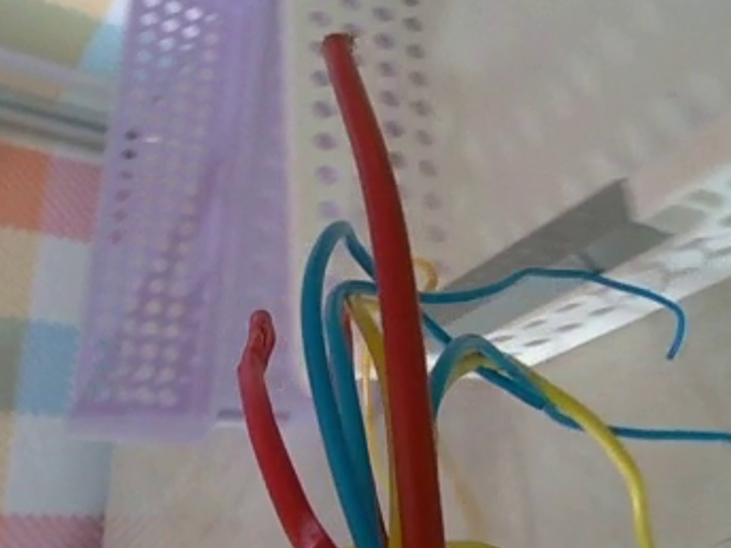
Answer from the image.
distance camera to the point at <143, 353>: 567 mm
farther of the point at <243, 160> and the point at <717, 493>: the point at <243, 160>
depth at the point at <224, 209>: 598 mm
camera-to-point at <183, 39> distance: 615 mm
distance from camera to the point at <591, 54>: 299 mm
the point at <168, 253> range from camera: 586 mm
